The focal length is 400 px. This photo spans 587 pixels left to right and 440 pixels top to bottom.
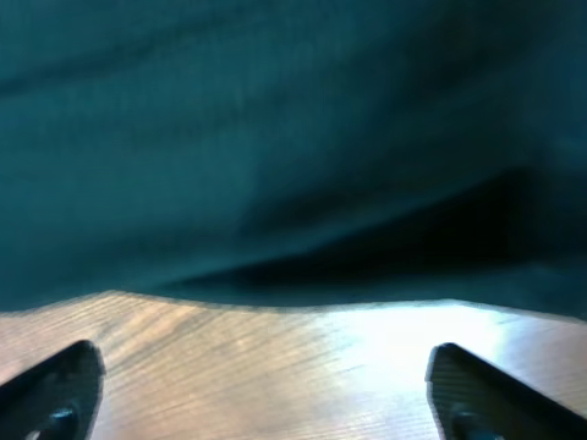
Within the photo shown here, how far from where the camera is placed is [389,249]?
7.01 inches

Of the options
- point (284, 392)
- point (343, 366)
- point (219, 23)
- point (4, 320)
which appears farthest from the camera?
point (4, 320)

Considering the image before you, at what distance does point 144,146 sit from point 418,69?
120mm

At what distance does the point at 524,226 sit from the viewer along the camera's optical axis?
161mm

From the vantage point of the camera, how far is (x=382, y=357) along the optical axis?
208mm

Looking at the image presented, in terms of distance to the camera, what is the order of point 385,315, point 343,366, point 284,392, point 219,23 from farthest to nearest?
point 284,392
point 343,366
point 385,315
point 219,23

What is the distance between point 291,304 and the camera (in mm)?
203

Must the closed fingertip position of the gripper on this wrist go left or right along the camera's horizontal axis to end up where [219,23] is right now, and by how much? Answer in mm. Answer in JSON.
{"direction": "left", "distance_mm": 21}

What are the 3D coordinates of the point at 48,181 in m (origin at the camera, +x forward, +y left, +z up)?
(0.201, 0.130, 0.020)

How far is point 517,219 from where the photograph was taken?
160mm

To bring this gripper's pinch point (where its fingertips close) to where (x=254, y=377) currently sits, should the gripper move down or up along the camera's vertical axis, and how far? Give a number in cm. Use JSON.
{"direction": "down", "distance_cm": 6.0}

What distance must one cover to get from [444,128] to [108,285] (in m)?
0.194

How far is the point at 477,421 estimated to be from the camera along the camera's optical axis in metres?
0.079

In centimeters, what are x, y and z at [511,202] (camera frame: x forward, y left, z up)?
(15.8, -8.3, 0.7)

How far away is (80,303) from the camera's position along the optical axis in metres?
0.243

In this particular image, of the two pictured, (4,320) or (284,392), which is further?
(4,320)

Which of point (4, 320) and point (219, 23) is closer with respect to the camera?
point (219, 23)

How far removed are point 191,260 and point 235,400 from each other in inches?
4.22

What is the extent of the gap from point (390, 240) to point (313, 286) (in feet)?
0.145

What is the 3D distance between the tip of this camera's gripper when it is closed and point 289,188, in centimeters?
9.3

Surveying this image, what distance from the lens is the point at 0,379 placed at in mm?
309

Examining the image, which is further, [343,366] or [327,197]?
[343,366]

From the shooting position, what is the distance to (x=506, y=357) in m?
0.192

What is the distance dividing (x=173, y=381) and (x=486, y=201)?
0.216 m

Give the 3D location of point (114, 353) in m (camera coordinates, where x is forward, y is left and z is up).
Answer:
(0.258, 0.120, -0.090)

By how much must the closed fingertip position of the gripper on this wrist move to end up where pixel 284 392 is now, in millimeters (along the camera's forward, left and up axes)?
(143, -1, -69)

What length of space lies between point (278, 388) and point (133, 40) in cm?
19.9
